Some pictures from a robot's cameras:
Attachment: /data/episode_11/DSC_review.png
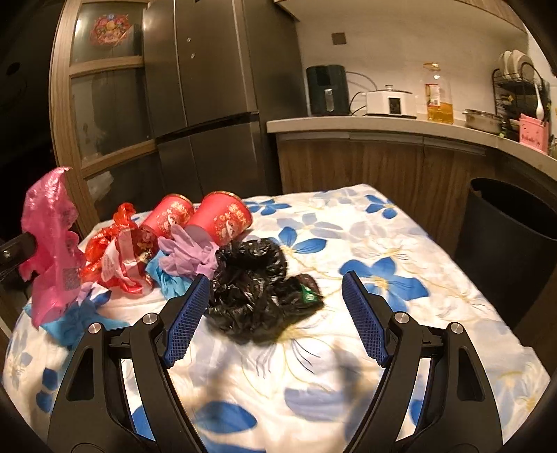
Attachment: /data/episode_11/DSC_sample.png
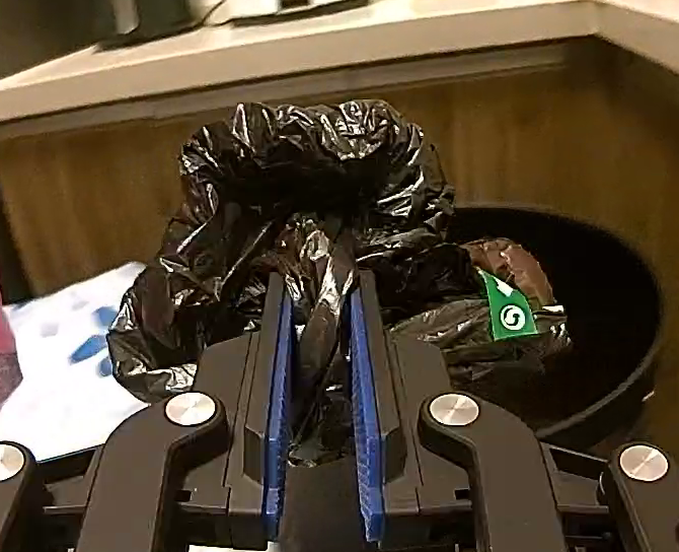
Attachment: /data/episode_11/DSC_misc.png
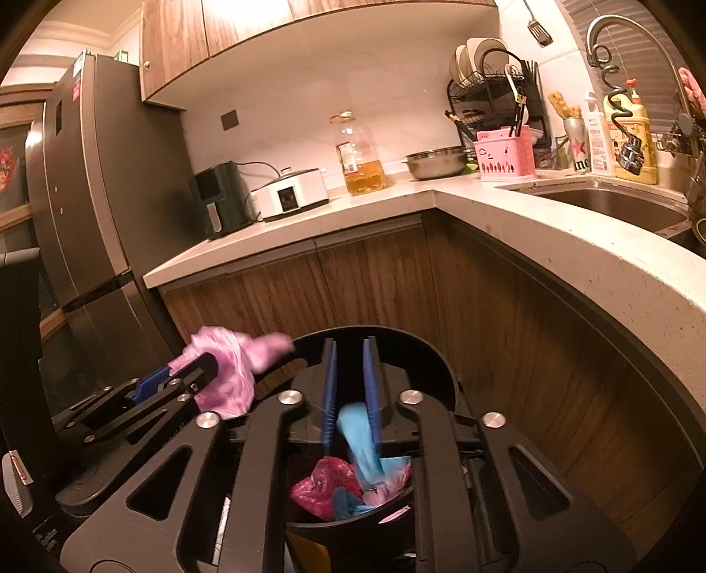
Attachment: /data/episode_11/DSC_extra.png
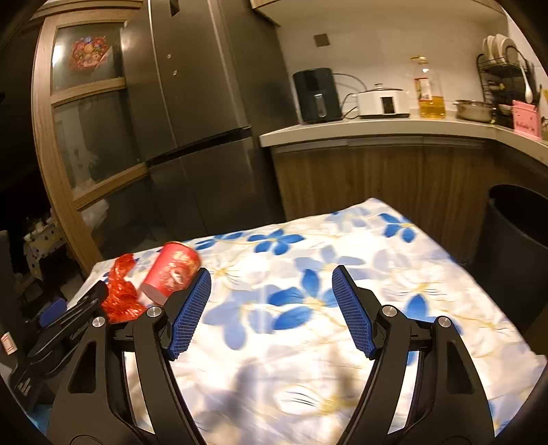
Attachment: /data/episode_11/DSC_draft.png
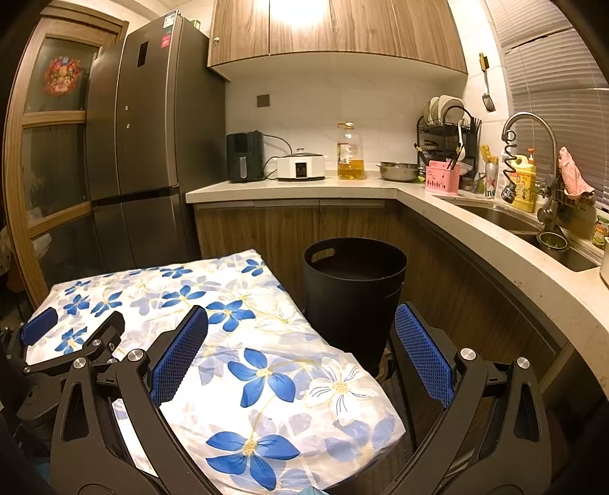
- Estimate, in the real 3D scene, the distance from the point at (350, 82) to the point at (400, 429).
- 168.0 cm
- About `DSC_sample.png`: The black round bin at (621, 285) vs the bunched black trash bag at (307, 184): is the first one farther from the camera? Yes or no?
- Yes
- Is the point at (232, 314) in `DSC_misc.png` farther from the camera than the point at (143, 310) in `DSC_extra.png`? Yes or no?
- Yes
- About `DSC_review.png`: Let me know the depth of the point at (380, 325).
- 7.0 cm
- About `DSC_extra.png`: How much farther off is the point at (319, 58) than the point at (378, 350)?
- 92.2 cm
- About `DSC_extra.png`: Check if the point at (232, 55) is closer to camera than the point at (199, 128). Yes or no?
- Yes
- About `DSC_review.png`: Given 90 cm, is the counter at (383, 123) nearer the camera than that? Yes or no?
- Yes
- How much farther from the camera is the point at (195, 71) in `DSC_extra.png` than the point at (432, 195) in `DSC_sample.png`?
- 48.5 cm
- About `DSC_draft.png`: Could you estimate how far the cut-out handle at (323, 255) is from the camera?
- 60.3 cm
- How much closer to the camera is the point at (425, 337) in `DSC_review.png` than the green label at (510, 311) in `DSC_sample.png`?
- 7.9 cm
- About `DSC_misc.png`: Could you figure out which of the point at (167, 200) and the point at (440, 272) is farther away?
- The point at (167, 200)
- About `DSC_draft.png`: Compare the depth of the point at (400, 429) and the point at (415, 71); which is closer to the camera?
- The point at (400, 429)
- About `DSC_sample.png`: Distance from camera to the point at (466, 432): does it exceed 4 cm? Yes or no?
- Yes
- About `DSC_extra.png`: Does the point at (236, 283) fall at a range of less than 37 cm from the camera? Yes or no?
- Yes
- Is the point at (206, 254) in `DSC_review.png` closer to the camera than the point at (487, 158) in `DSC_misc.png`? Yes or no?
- Yes
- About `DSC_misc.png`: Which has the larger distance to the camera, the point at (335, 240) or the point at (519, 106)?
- The point at (335, 240)
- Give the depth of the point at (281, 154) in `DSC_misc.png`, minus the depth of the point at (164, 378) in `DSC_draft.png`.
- 105.8 cm
